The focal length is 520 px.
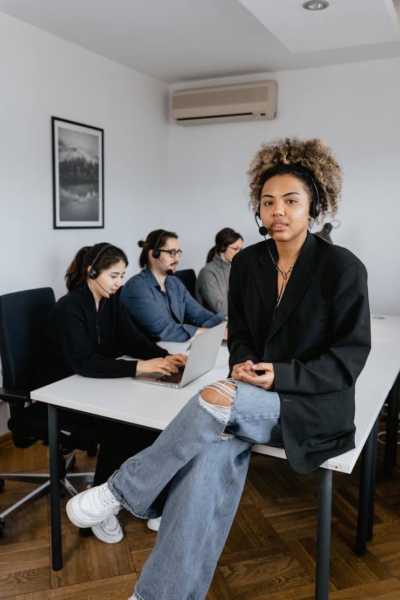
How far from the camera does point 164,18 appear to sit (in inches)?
120

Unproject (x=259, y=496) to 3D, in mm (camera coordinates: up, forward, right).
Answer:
(-955, 2530, 290)

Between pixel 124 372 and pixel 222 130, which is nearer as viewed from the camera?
pixel 124 372

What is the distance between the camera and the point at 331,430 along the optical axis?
1456 mm

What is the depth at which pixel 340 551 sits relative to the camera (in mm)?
2102

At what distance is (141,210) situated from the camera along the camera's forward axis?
4420mm

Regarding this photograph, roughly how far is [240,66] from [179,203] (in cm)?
129

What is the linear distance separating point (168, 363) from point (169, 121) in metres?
3.26

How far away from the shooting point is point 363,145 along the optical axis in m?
4.01

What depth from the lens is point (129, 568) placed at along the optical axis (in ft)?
6.56

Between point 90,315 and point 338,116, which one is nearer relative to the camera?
point 90,315

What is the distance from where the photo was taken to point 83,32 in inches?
130

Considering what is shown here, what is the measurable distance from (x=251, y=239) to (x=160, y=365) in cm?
269

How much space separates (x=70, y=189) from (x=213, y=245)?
1507 mm

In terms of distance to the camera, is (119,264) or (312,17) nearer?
(119,264)

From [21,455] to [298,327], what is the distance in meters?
2.12

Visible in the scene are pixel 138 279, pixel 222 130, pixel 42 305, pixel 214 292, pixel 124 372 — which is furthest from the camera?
pixel 222 130

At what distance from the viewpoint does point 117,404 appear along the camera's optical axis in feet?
5.72

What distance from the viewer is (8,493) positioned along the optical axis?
2554 millimetres

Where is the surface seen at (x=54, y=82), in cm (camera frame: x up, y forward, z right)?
(142, 338, -95)

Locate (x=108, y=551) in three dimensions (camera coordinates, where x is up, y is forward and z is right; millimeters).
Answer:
(-1017, 2105, -369)

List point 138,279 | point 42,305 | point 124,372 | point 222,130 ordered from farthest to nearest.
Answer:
1. point 222,130
2. point 138,279
3. point 42,305
4. point 124,372

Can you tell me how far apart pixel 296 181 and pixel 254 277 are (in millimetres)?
330
